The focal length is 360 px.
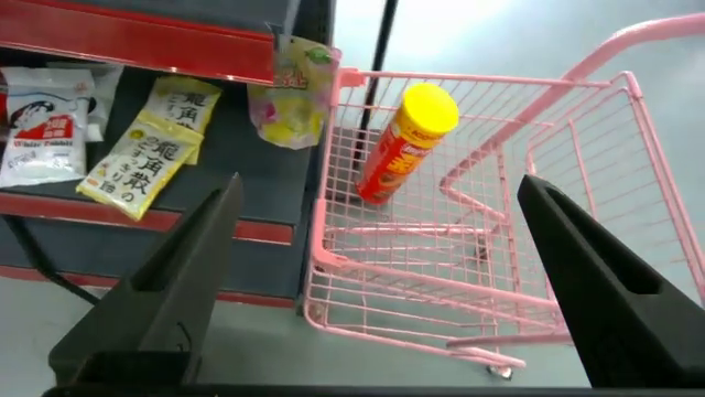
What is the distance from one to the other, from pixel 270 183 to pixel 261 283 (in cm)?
40.5

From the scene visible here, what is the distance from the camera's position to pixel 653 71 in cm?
183.9

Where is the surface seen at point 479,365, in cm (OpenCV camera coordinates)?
(39.3, 50.0, 109.4)

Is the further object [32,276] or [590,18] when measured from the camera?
[590,18]

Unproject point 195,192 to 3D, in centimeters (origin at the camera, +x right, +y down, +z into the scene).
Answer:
(-27.9, -1.5, 65.3)

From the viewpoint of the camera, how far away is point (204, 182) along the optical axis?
0.663 metres

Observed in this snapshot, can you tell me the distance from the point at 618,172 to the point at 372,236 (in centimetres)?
111.2

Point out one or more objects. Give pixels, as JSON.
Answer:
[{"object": "cart", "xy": [497, 82]}]

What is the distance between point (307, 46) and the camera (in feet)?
1.948

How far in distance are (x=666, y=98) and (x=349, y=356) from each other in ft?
6.475

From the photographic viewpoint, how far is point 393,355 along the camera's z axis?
106.9 centimetres

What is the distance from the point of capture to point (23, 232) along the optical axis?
0.969 metres

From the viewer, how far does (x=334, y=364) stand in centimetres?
103.9

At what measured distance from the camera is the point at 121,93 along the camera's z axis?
72.2cm

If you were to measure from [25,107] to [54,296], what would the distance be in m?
0.606

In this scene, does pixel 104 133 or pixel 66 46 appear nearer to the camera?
pixel 66 46

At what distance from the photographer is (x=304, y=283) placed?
101.2 centimetres

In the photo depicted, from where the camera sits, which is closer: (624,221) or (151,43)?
(151,43)
